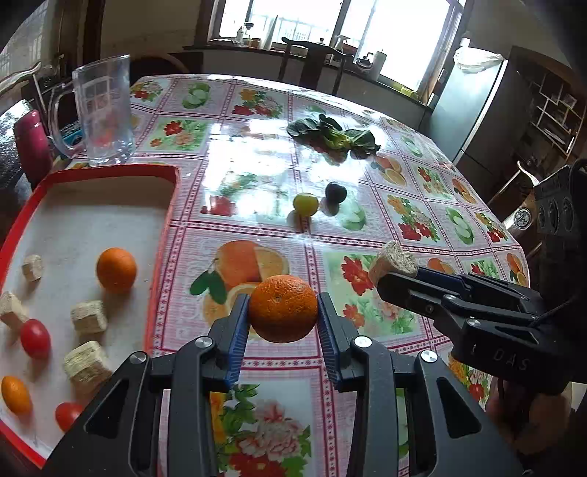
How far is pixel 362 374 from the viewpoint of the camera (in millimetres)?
65

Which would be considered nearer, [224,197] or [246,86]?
[224,197]

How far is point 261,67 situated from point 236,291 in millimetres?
1528

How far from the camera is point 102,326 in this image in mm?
113

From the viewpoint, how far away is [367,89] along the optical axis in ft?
4.163

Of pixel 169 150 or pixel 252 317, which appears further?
pixel 169 150

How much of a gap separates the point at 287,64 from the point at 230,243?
1.450 metres

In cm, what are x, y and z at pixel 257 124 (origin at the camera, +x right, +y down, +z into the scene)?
(-4.3, -20.1, 35.3)

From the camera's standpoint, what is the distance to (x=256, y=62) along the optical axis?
44.54 inches

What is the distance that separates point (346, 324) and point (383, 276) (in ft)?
0.179

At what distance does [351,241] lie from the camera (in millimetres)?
240

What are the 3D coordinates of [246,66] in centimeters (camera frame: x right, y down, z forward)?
(-23.6, -114.4, 115.4)

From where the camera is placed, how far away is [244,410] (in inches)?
4.63

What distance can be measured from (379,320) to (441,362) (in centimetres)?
13.2

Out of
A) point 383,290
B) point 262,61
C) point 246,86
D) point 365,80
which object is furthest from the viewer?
point 365,80

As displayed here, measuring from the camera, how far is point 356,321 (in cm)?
17.9

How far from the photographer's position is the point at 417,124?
1.435 meters
